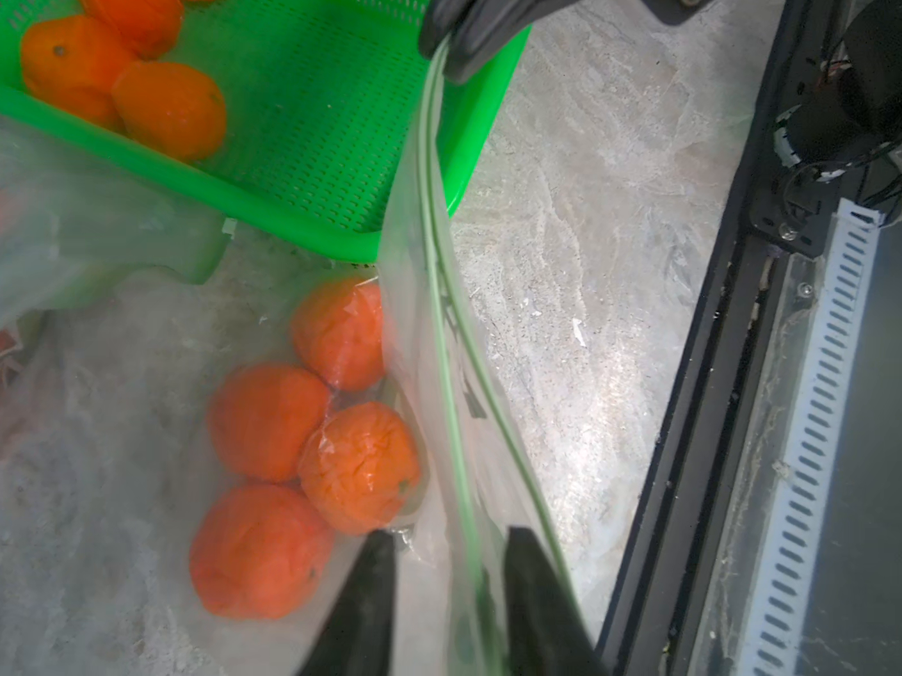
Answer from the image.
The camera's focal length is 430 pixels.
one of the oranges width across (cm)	6.7
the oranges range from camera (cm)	26.4
